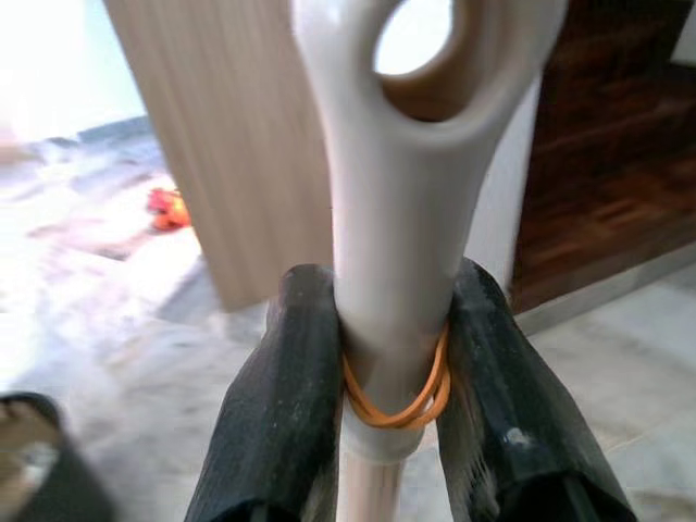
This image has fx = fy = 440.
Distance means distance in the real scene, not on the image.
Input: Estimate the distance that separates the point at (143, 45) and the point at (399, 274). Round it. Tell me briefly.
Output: Roughly 1.00 m.
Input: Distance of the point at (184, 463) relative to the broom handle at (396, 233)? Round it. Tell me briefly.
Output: roughly 1.02 m
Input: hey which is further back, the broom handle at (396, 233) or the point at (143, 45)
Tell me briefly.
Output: My answer is the point at (143, 45).
